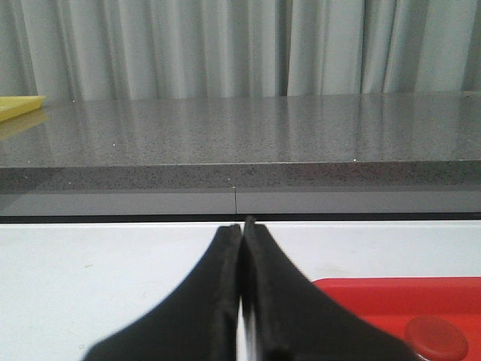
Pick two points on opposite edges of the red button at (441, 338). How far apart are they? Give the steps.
Actual span ≈ 3.9 cm
Edge pixels: (406, 338), (465, 338)
Span in pixels = 465 − 406 = 59 px
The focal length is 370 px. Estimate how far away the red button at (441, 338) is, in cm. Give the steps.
Depth = focal length × actual span / span in pixels = 370 × 3.9 / 59 = 24.5 cm
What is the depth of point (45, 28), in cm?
108.9
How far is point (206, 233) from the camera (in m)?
0.548
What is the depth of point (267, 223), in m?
0.569
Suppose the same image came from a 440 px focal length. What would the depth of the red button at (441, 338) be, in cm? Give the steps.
Depth = focal length × actual span / span in pixels = 440 × 3.9 / 59 = 29.1 cm
